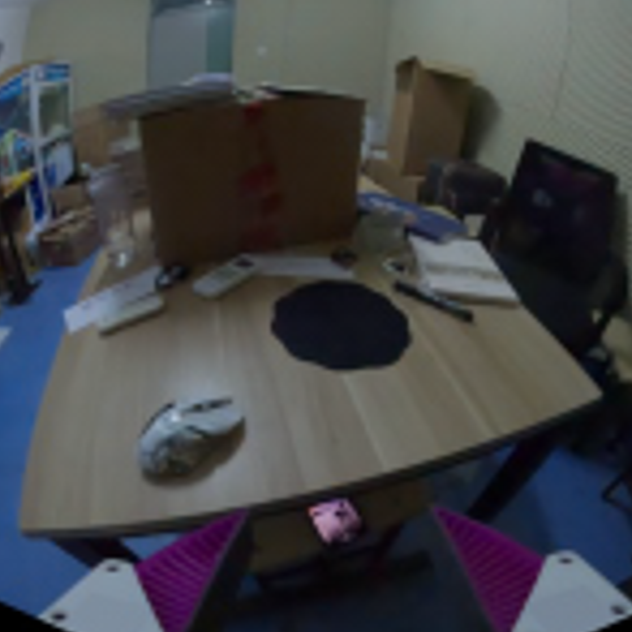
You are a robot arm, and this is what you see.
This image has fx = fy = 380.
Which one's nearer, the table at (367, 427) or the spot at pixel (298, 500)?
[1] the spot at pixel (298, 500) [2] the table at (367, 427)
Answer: [1]
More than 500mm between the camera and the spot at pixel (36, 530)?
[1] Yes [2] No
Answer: [2]
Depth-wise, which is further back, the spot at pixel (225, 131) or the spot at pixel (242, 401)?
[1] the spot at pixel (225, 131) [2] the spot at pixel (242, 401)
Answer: [1]
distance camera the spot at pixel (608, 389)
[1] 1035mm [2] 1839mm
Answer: [1]
